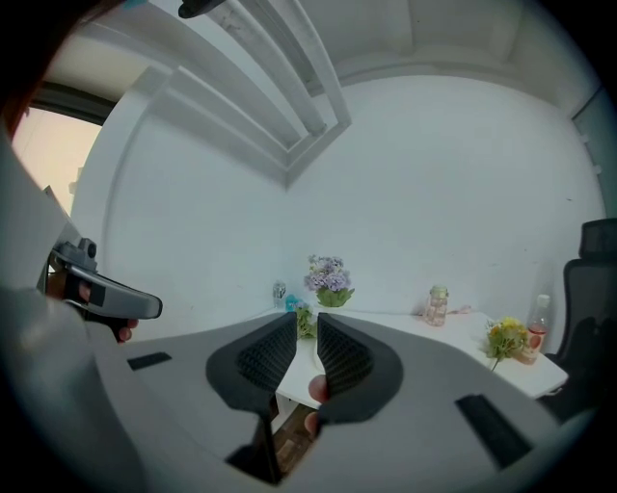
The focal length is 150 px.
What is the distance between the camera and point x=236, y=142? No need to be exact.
It's about 0.65 meters away.
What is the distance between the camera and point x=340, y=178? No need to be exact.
It's about 0.87 meters away.
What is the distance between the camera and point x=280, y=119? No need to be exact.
It's about 0.83 meters away.
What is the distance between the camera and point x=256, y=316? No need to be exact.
It's about 0.72 meters away.
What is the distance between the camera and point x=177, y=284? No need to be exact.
It's about 0.41 meters away.
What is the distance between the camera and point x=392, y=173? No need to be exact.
It's about 0.73 meters away.
